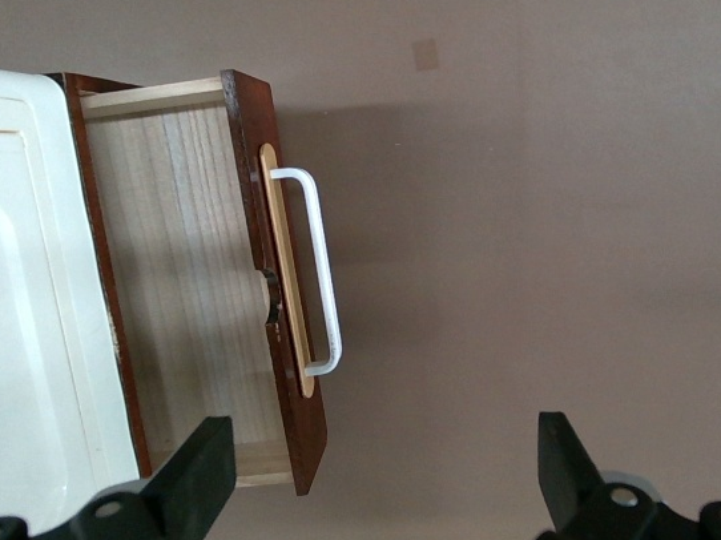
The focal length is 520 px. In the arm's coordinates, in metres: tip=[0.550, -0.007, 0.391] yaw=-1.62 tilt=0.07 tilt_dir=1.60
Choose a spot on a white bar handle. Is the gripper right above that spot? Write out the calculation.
White bar handle: at (325, 279)
Going straight down, the gripper lands at: (433, 220)
Gap right in the image ≈ -0.079 m
Gap up in the image ≈ -0.025 m
Image right, in the arm's axes = (cos(yaw), sin(yaw)) = (cos(-1.62), sin(-1.62)) = (-0.049, -0.999)
Image up, in the arm's axes = (-sin(yaw), cos(yaw)) = (0.999, -0.049)
Move = gap right * image right + gap up * image up = -0.079 * (-0.049, -0.999) + (-0.025) * (0.999, -0.049) = (-0.021, 0.080) m
New position = tip + move = (0.550, -0.007) + (-0.021, 0.080) = (0.529, 0.073) m
Length of the move = sqrt((-0.021)^2 + 0.080^2) = 0.083 m
Lined up (within 0.02 m)? 0.083 >= 0.02, so no
